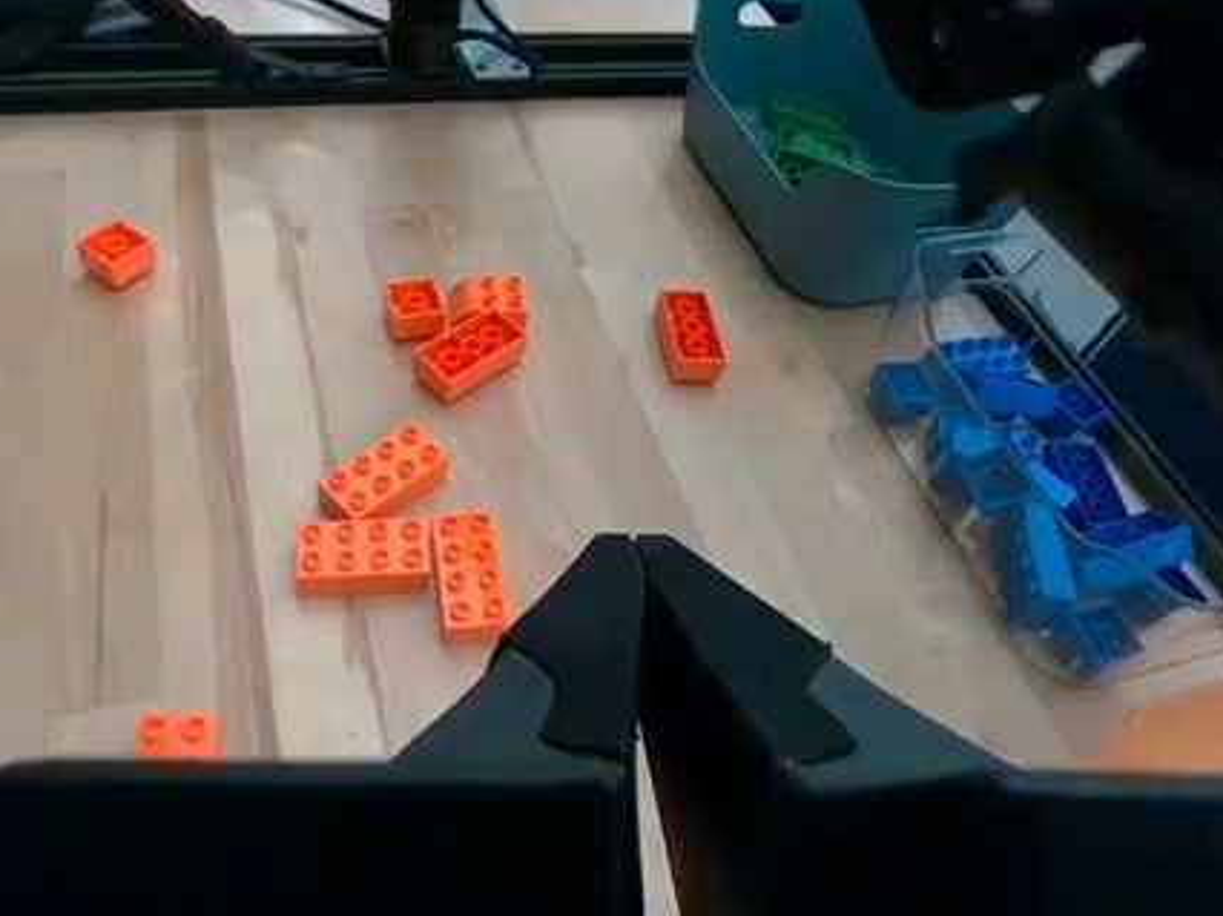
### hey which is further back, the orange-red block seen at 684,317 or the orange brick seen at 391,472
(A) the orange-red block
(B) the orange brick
A

